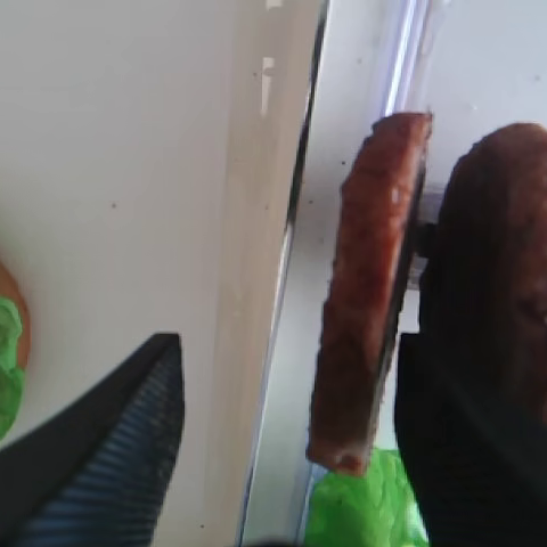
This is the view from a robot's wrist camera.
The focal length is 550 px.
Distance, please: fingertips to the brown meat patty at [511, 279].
5.0cm.

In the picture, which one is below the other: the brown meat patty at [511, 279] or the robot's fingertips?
The robot's fingertips.

